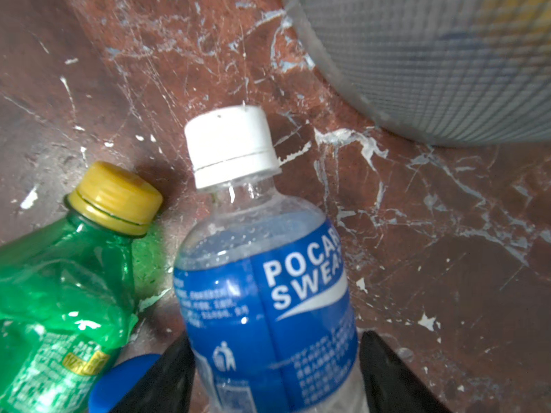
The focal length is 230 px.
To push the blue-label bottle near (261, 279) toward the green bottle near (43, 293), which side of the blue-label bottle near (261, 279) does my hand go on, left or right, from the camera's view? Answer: right
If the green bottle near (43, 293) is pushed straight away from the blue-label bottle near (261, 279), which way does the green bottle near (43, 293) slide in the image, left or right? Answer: left
